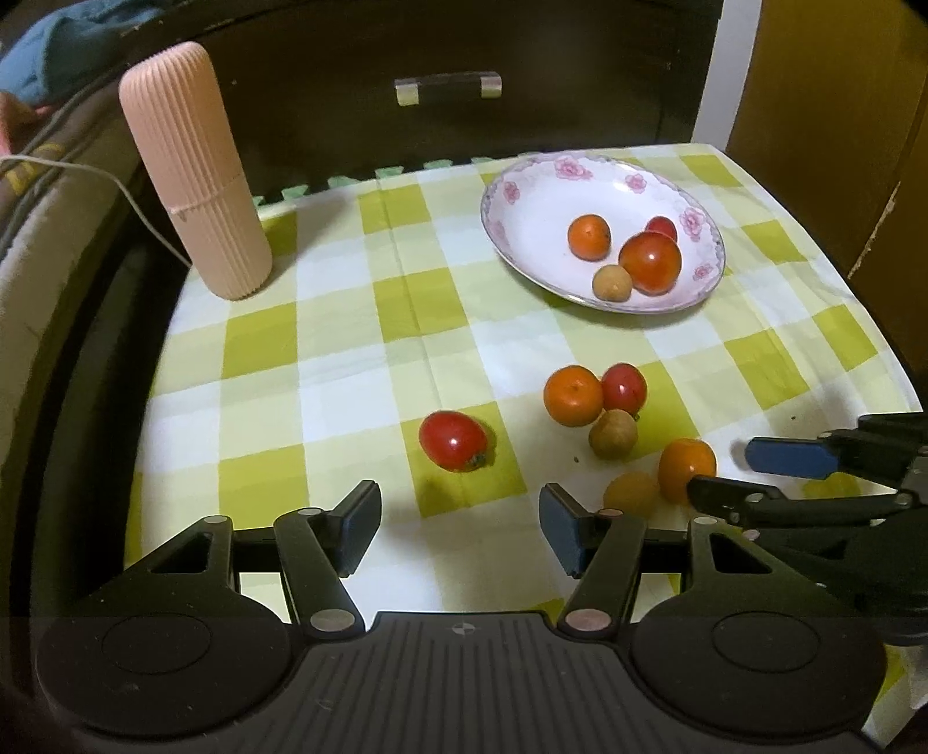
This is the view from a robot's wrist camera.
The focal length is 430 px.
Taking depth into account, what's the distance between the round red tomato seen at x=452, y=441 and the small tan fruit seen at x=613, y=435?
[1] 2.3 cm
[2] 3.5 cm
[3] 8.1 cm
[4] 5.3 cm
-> [3] 8.1 cm
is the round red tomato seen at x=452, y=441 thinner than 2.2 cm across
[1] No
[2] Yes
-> [1] No
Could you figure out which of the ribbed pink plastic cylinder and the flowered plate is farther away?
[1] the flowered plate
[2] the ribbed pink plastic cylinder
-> [1] the flowered plate
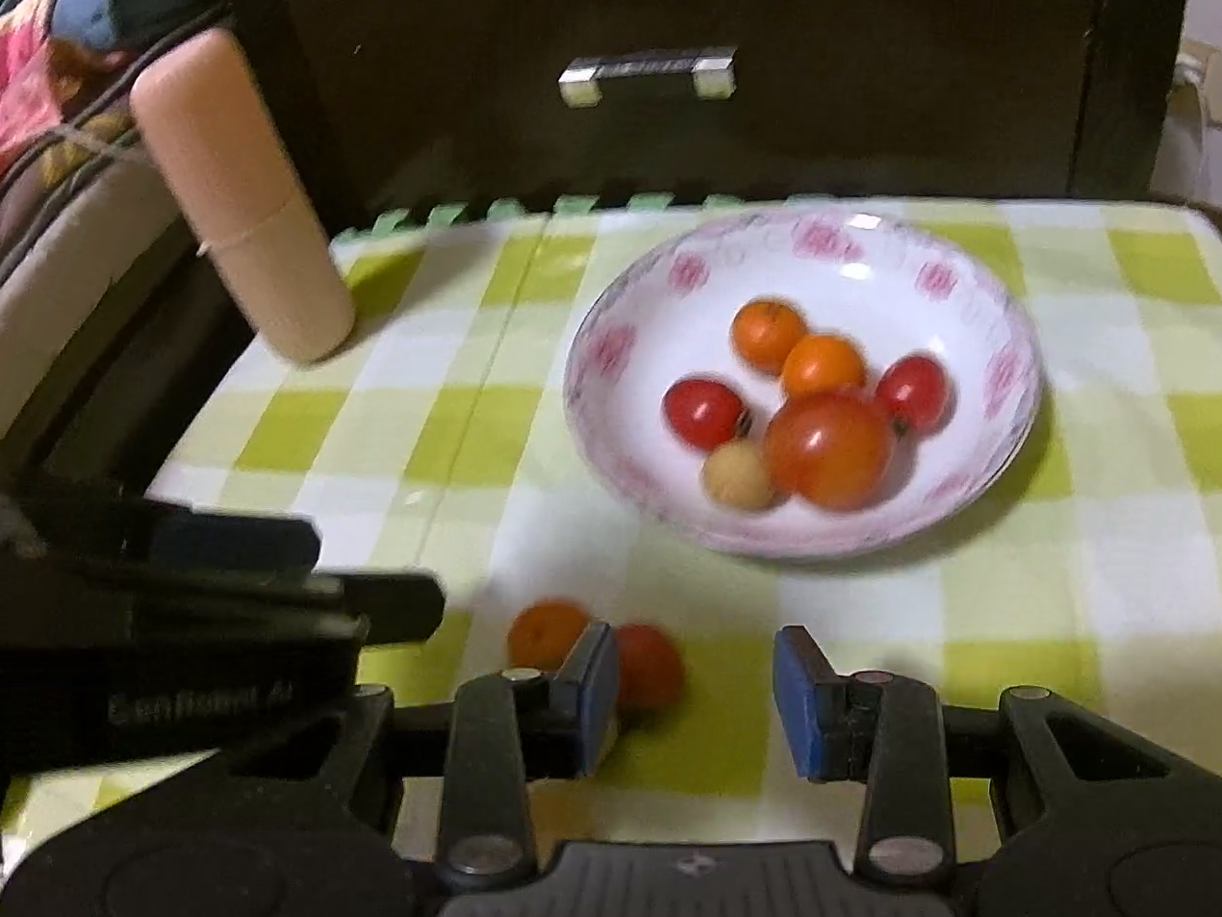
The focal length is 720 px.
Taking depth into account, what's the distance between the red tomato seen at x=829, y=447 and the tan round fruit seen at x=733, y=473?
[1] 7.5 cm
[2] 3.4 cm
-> [2] 3.4 cm
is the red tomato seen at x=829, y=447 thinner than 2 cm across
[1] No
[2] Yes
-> [1] No
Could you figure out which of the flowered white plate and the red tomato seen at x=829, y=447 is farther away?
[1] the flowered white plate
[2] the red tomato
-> [1] the flowered white plate
